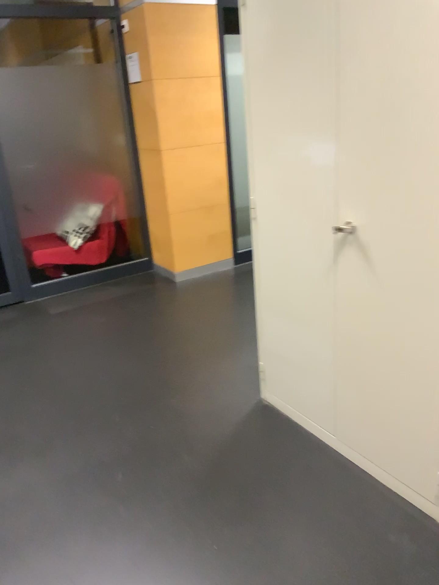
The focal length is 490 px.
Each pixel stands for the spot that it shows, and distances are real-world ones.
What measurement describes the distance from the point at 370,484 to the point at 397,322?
2.20 ft

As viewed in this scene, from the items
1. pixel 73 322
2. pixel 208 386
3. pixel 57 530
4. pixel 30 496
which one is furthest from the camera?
pixel 73 322

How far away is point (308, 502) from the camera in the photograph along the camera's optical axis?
69.3 inches

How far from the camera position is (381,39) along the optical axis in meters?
1.36

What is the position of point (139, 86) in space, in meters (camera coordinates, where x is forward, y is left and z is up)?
(3.74, 0.61, 1.53)

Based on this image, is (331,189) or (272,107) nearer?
(331,189)

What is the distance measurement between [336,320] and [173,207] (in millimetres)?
2403

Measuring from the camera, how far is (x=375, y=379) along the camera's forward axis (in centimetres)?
173

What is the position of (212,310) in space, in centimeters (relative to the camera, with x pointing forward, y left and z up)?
(349, 4, -18)

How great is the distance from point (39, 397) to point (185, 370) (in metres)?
0.78

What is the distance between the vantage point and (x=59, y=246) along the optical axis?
13.4 ft

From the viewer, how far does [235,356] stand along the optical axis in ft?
9.37

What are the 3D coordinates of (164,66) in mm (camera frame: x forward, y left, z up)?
(3611, 398, 1626)

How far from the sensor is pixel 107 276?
4234mm

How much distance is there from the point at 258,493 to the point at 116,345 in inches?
60.7

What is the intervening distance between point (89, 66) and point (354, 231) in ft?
10.1

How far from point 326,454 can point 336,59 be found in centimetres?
147

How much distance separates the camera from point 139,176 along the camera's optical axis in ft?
13.8

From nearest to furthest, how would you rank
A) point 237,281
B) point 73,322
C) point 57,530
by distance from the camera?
point 57,530, point 73,322, point 237,281

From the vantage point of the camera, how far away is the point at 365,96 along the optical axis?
145 centimetres

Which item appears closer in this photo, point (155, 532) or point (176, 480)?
point (155, 532)

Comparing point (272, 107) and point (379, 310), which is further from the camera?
point (272, 107)

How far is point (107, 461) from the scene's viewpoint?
81.1 inches
